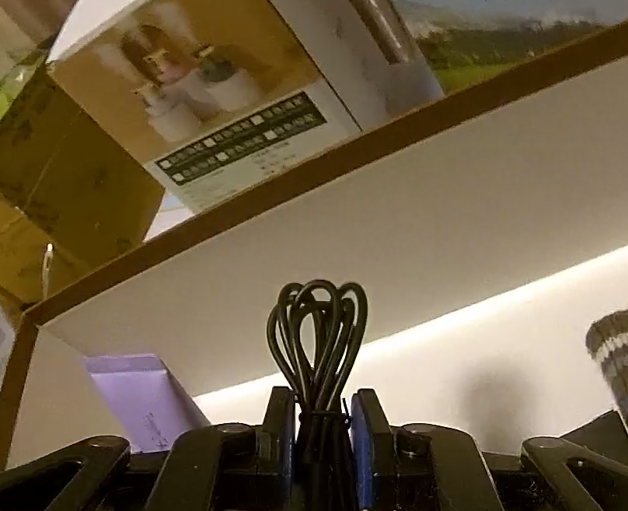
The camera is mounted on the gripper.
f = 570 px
is the point at (605, 82) behind the point at (483, 257) depth-wise
[1] Yes [2] No
Answer: [2]
Which sits closer to the camera, the point at (19, 424) or the point at (604, 156), in this frame?
[1] the point at (604, 156) [2] the point at (19, 424)
Answer: [1]
Could you check which is nearer to the camera, the point at (175, 77) or the point at (587, 12)?
[1] the point at (175, 77) [2] the point at (587, 12)
Answer: [2]
What's the length of the vector from the point at (605, 82) to the point at (587, 12)?
[1] 0.09 m [2] 0.03 m [3] 0.05 m
Answer: [1]
